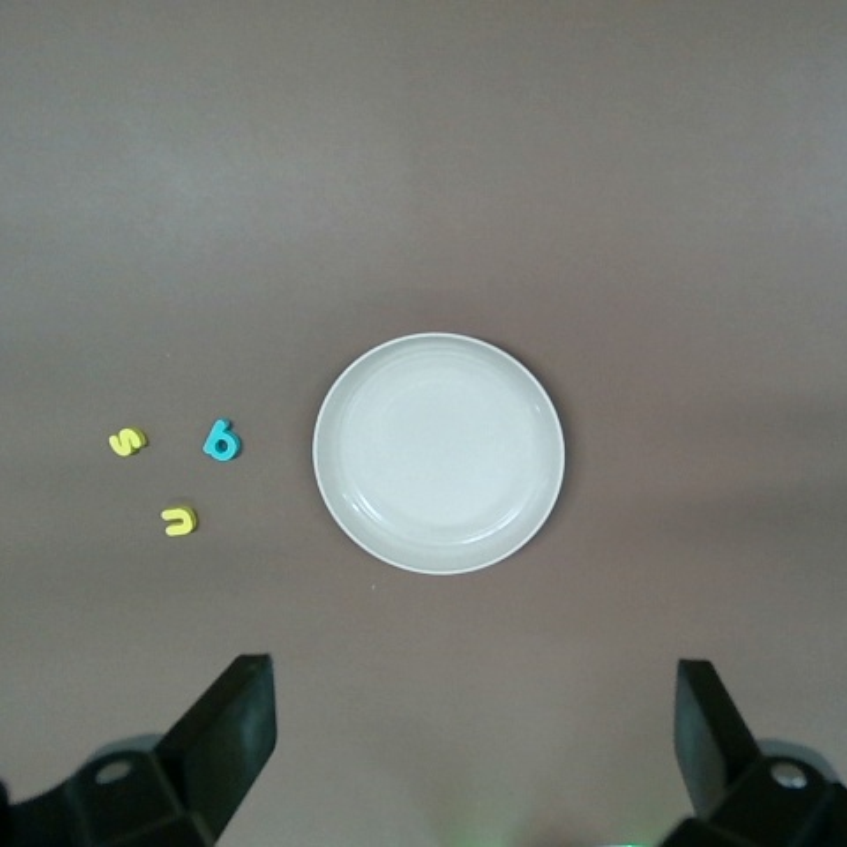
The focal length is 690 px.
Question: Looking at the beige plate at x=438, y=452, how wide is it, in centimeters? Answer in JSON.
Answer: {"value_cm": 20.0}

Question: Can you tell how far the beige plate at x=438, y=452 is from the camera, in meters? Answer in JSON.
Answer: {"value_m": 0.560}

